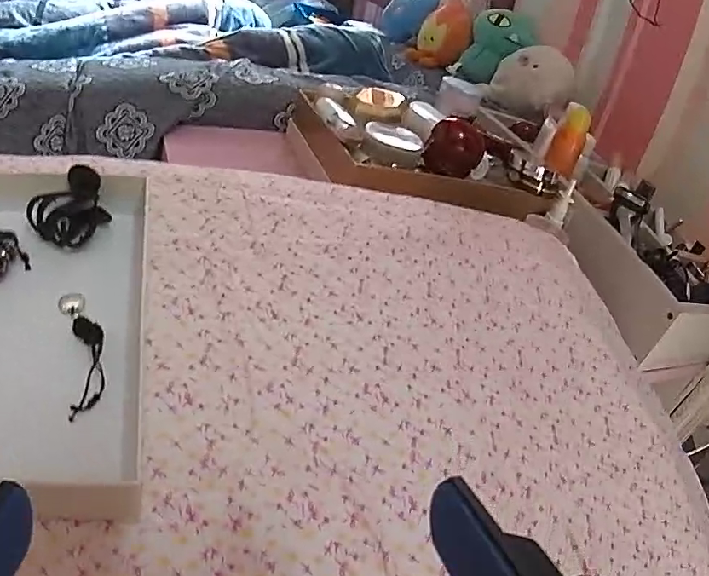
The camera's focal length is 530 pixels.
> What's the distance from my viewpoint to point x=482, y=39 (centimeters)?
The camera sees point x=482, y=39 at a depth of 109 centimeters.
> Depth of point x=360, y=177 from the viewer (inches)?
From the viewpoint of this photo, point x=360, y=177 is 22 inches away.
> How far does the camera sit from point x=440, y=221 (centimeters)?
The camera sees point x=440, y=221 at a depth of 48 centimeters.
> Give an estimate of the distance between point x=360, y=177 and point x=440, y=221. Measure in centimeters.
The vector from point x=360, y=177 to point x=440, y=221 has a length of 12 centimeters.
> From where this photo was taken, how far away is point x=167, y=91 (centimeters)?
Point x=167, y=91 sits 66 centimeters from the camera.
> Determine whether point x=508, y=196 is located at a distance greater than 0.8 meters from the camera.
Nope
